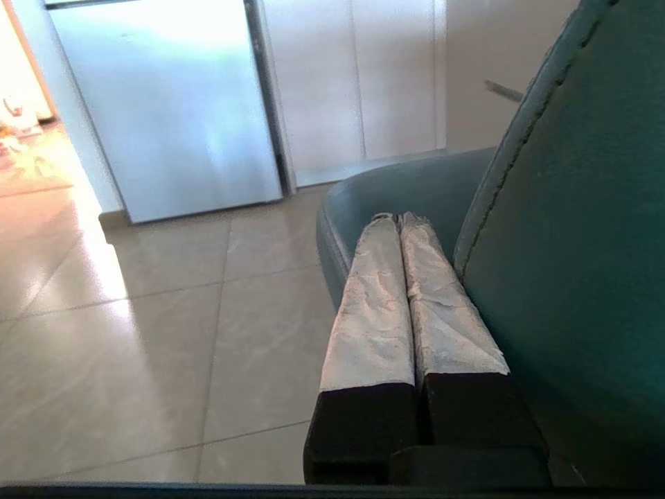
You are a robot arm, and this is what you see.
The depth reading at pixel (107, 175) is 5.4 feet.
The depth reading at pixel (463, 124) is 3.9 feet.
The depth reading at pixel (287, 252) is 4.6 feet.
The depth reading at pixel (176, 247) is 4.9 feet.
